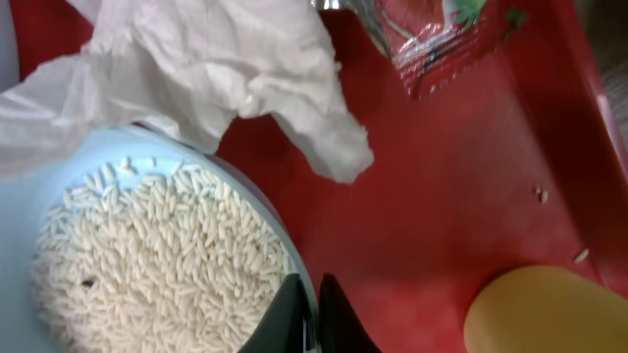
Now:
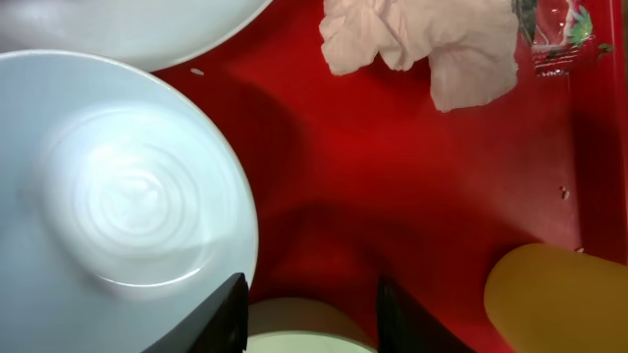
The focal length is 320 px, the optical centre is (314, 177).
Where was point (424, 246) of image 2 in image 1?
[370, 315]
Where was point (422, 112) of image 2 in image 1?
[300, 170]
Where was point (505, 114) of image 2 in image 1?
[420, 127]
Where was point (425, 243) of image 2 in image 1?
[370, 312]
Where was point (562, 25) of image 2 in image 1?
[436, 0]
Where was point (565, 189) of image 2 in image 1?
[541, 190]
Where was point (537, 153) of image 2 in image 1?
[485, 160]
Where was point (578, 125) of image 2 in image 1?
[534, 103]
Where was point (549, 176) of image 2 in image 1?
[513, 182]
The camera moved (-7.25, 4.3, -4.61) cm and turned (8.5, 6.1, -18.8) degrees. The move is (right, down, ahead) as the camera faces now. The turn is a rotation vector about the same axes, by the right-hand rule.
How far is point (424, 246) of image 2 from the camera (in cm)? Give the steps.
Same point in image 1: (370, 315)
Lens distortion: small
Without the rotation = (370, 315) rotated by (-8.5, -6.1, 18.8) degrees = (280, 380)
Shift in x = 280 − 424 = -144 px
Pixels from centre = 280 − 314 = -34 px
Depth = (focal length × move right − pixels from centre × move ahead) / shift = (320 × (-7.25) − (-34) × (-4.61)) / (-144) = (-2320 − 156.74) / (-144) = -2476.74 / (-144) = 17.2 cm
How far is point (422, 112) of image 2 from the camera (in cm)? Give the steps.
Same point in image 1: (300, 170)
Lens distortion: small
Without the rotation = (300, 170) rotated by (-8.5, -6.1, 18.8) degrees = (261, 207)
Shift in x = 261 − 422 = -161 px
Pixels from centre = 261 − 314 = -53 px
Depth = (focal length × move right − pixels from centre × move ahead) / shift = (320 × (-7.25) − (-53) × (-4.61)) / (-161) = (-2320 − 244.33) / (-161) = -2564.33 / (-161) = 15.9 cm
